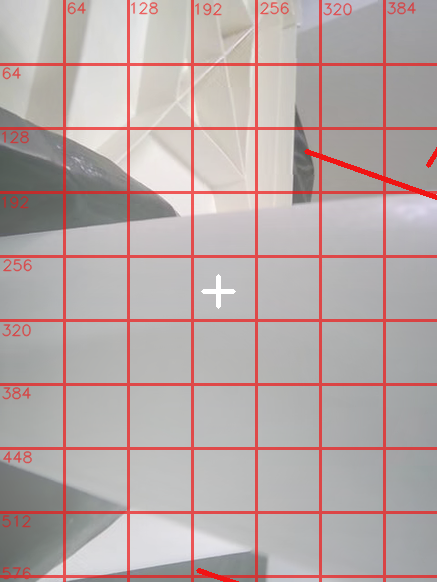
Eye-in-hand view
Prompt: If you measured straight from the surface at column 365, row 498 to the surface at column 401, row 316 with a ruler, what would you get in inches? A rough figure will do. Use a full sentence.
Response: The distance of the surface at column 365, row 498 from the surface at column 401, row 316 is about 1 in.

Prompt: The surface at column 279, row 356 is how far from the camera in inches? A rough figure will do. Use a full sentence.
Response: The distance between the lens and the surface at column 279, row 356 is 2 in.

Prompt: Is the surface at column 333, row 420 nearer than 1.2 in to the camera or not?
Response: no

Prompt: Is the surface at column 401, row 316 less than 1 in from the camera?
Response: no

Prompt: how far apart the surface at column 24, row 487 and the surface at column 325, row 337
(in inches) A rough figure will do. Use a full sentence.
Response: The 3D distance between the surface at column 24, row 487 and the surface at column 325, row 337 comes to 2 in.

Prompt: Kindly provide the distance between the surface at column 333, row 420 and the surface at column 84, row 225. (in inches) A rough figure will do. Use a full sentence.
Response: Measured point to point, the surface at column 333, row 420 and the surface at column 84, row 225 are 2 in apart.

